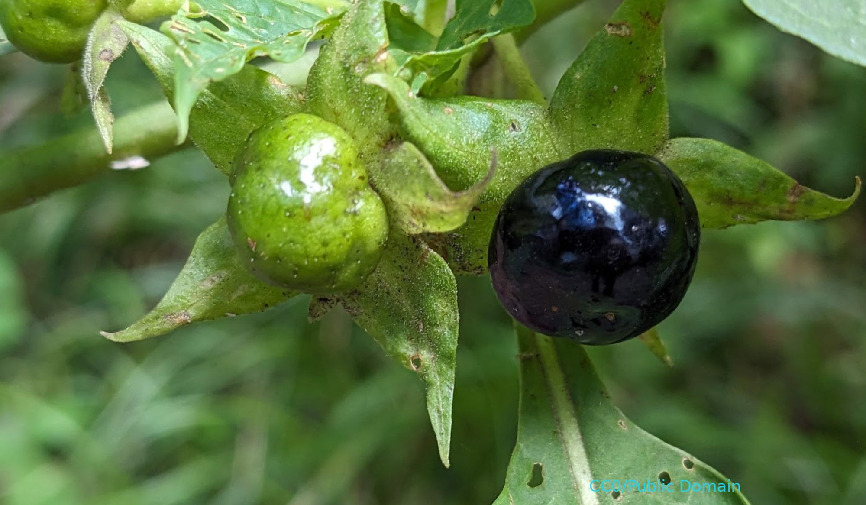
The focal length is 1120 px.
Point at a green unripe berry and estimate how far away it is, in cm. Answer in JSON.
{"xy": [305, 207], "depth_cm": 8.0}
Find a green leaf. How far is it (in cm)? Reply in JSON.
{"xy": [415, 322], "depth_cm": 8.6}
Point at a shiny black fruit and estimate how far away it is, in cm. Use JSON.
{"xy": [595, 246], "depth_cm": 8.3}
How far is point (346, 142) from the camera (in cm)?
8.4
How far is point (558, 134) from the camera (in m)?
0.090
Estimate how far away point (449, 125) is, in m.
0.083
